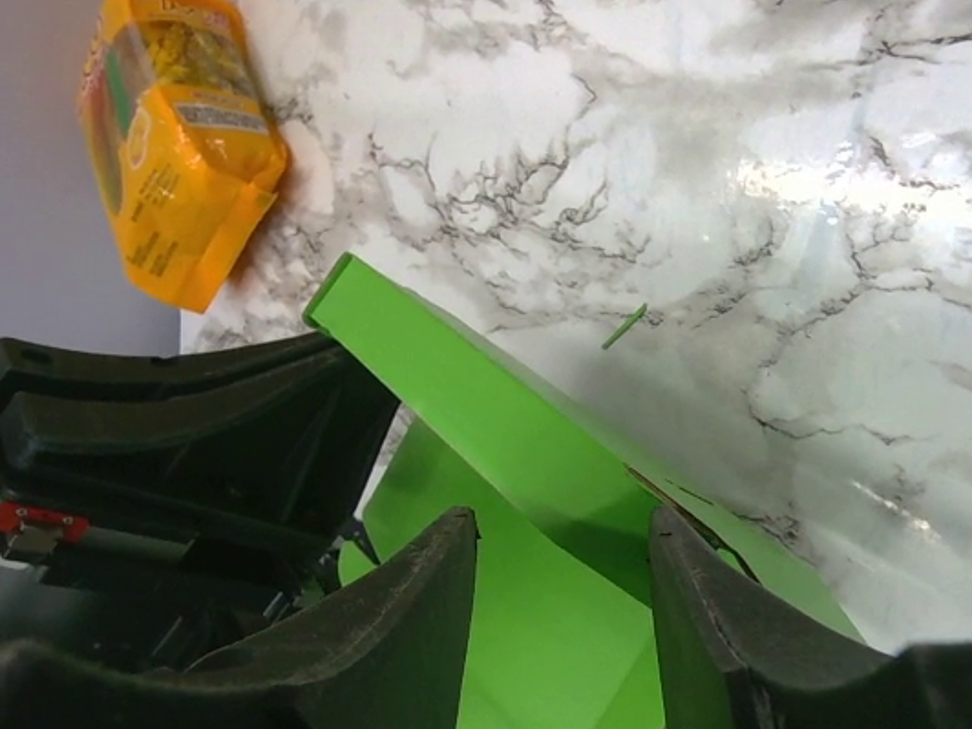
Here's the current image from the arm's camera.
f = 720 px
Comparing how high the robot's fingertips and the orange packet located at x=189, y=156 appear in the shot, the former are lower.
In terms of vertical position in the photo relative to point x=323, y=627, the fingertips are further up.
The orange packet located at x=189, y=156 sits 38 centimetres from the gripper's fingertips.
